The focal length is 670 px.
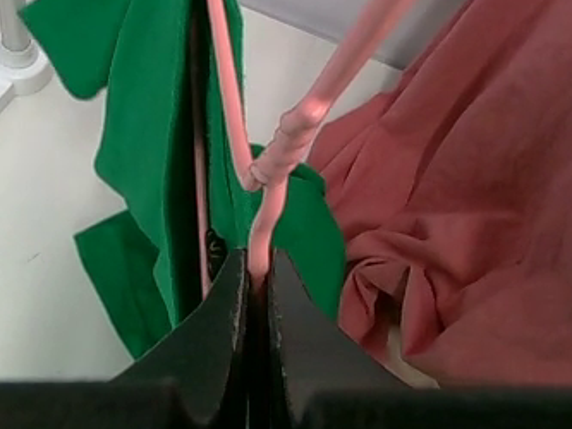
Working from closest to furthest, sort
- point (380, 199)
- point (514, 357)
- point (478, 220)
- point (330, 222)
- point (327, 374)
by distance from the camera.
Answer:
point (327, 374) < point (514, 357) < point (478, 220) < point (330, 222) < point (380, 199)

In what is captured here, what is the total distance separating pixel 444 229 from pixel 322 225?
0.316 ft

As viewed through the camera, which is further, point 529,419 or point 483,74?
point 483,74

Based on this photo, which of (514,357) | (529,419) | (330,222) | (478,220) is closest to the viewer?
(529,419)

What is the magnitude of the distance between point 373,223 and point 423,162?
7.0cm

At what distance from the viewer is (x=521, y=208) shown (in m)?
0.478

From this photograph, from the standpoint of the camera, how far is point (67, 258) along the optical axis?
55.5 cm

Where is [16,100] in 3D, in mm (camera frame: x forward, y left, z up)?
(599, 246, 104)

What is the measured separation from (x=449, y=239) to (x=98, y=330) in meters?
0.284

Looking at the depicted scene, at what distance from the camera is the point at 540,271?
1.340ft

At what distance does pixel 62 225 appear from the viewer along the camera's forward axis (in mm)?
565

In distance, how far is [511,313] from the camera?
16.12 inches

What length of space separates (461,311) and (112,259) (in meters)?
0.276

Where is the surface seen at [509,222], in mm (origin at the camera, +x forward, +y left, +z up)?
(489, -161, -5)

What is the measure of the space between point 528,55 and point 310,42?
29.9 centimetres

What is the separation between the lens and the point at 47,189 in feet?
1.884

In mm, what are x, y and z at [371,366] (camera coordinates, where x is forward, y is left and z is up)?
(87, -11, -19)

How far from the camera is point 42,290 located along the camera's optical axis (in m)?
0.540

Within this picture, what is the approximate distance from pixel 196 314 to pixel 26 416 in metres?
0.071

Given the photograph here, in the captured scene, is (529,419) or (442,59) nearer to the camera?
(529,419)

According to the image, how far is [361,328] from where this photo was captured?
542 millimetres

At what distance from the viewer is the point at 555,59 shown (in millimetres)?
422
